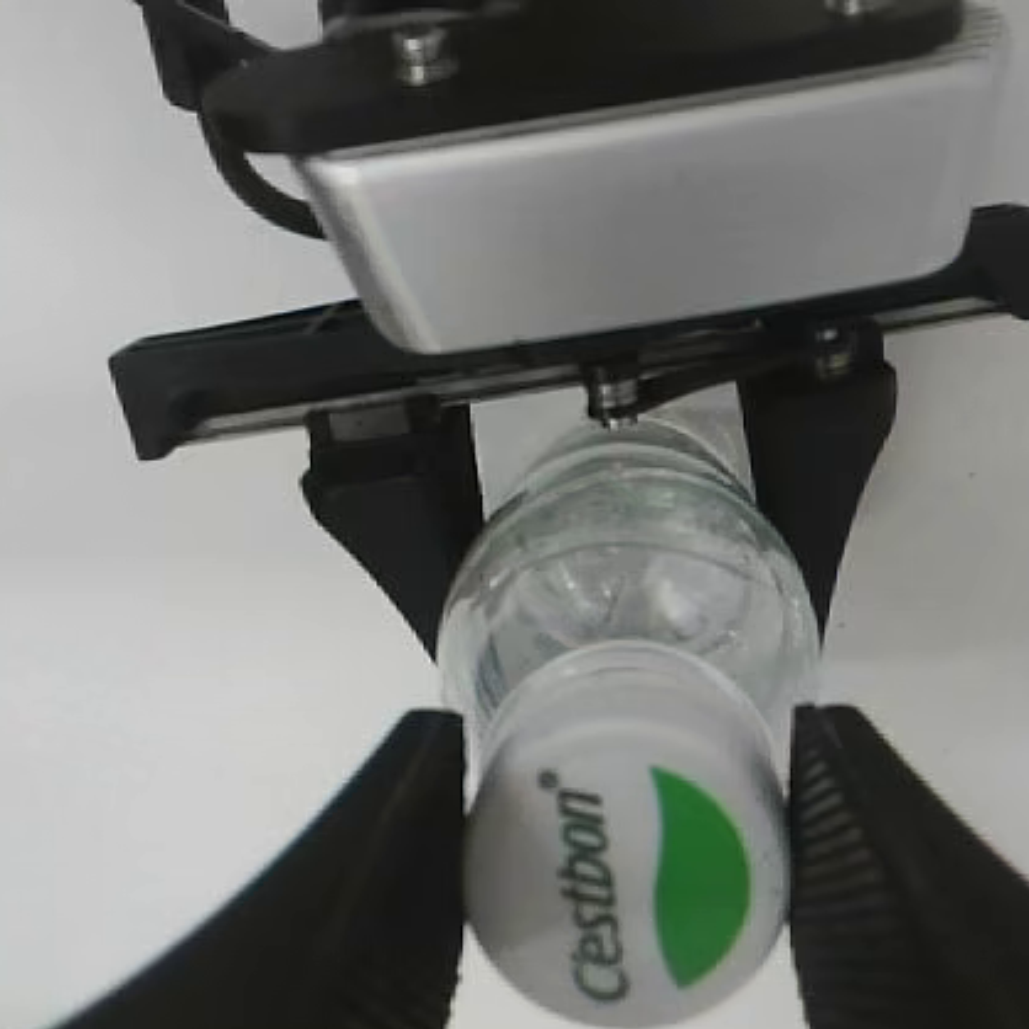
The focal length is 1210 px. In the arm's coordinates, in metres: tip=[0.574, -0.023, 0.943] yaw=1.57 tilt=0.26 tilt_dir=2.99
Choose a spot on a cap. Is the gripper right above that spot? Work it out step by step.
Cap: pixel (631, 872)
Going straight down, the gripper lands at: (631, 800)
Error right in the image ~ -0.001 m
Error up in the image ~ -0.004 m
Image right, in the arm's axes = (cos(yaw), sin(yaw)) = (cos(1.57), sin(1.57)) = (0.001, 1.000)
Image up, in the arm's axes = (-sin(yaw), cos(yaw)) = (-1.000, 0.001)
Move = error right * image right + error up * image up = -0.001 * (0.001, 1.000) + (-0.004) * (-1.000, 0.001) = (0.004, -0.001) m
Target = tip + move = (0.574, -0.023) + (0.004, -0.001) = (0.578, -0.024) m
Length of the move = sqrt(0.004**2 + (-0.001)**2) = 0.004 m
Lined up (within 0.02 m)? 0.004 < 0.02, so yes
